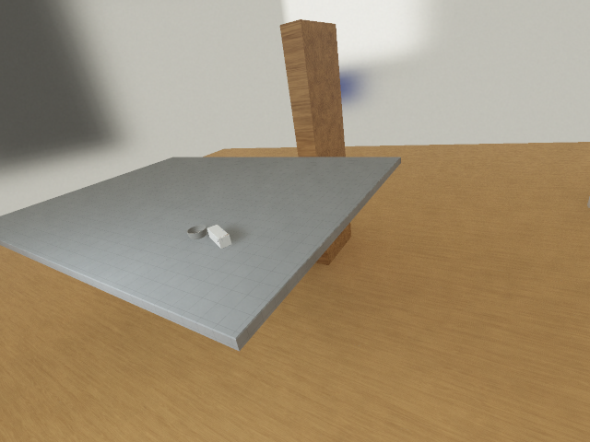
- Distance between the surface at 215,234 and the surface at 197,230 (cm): 12
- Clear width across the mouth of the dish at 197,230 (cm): 5
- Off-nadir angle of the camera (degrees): 65
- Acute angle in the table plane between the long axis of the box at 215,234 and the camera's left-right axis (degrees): 57
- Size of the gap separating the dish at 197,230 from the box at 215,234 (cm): 2
